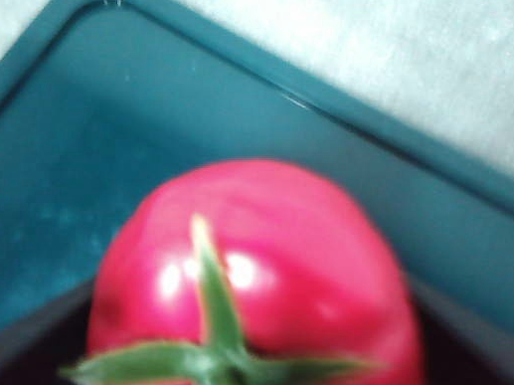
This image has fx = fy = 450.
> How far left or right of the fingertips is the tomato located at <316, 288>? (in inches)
right 0.4
